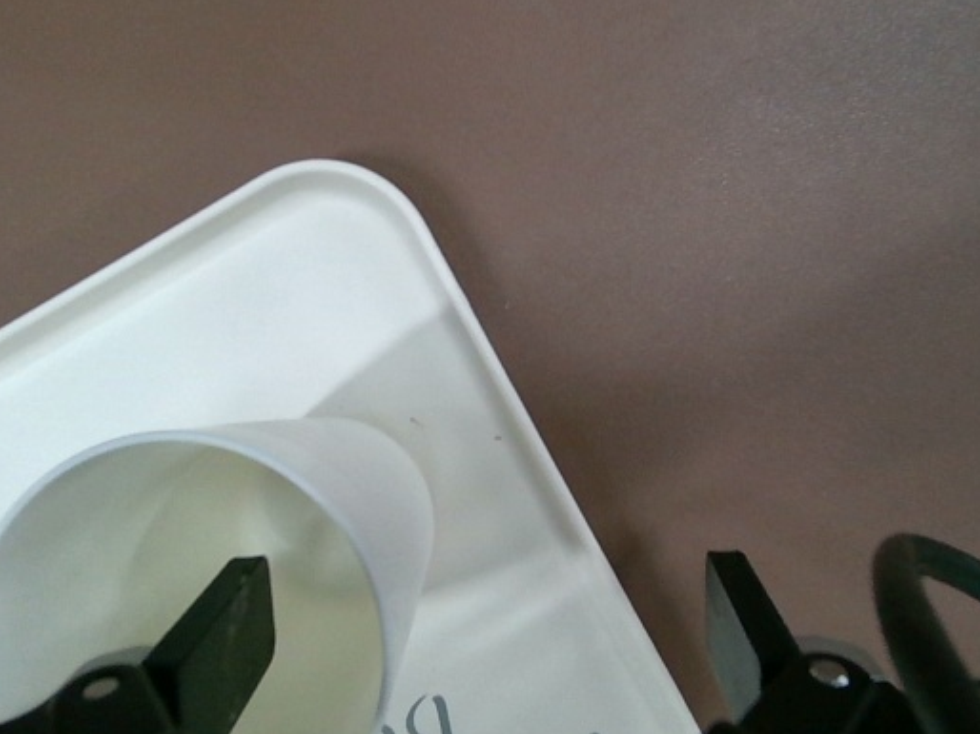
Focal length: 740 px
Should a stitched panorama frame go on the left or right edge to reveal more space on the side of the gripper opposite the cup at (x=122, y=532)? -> Right.
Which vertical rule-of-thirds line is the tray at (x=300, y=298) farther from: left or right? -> Right.
